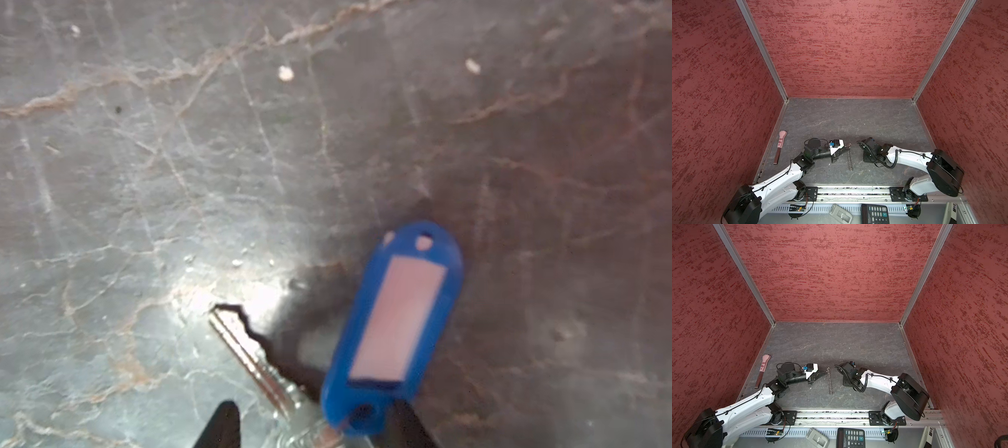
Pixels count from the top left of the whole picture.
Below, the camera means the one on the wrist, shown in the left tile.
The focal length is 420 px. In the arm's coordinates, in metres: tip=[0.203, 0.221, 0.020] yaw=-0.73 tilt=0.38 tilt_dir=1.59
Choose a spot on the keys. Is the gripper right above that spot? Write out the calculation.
Keys: pixel (398, 326)
Going straight down, the gripper lands at: (316, 409)
Gap right in the picture ≈ 0.018 m
Gap up in the picture ≈ 0.022 m
Picture right, in the arm's axes = (cos(yaw), sin(yaw)) = (cos(-0.73), sin(-0.73)) = (0.745, -0.667)
Picture up, in the arm's axes = (-sin(yaw), cos(yaw)) = (0.667, 0.745)
Move = gap right × picture right + gap up × picture up = 0.018 × (0.745, -0.667) + 0.022 × (0.667, 0.745) = (0.028, 0.004) m
New position = tip + move = (0.203, 0.221) + (0.028, 0.004) = (0.231, 0.225) m
Distance to move = √(0.028² + 0.004²) = 0.028 m
Lined up (within 0.02 m)? 0.028 ≥ 0.02, so no
